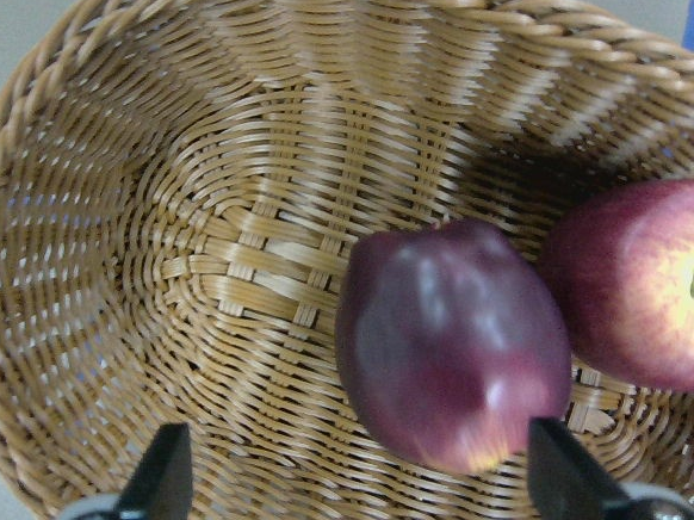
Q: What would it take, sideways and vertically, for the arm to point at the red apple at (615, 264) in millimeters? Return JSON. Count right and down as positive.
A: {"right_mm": 87, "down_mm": -45}
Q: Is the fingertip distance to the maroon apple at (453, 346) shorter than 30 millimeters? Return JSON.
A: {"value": false}
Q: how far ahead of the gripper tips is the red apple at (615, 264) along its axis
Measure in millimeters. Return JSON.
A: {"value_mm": 27}
